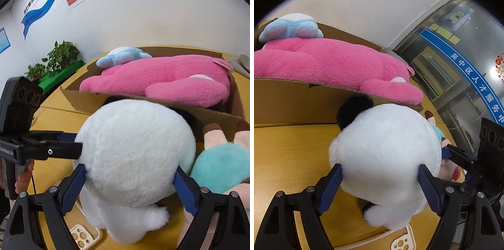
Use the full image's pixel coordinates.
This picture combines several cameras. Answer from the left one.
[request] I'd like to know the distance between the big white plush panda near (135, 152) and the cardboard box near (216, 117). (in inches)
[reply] 4.6 inches
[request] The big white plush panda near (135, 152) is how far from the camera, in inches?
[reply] 4.2 inches
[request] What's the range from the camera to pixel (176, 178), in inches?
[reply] 3.9 inches
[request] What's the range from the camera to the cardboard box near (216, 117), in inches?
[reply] 4.8 inches
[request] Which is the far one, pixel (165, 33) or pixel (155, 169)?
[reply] pixel (165, 33)
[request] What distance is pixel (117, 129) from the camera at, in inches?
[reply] 4.4 inches
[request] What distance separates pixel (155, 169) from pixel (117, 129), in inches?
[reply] 2.1 inches
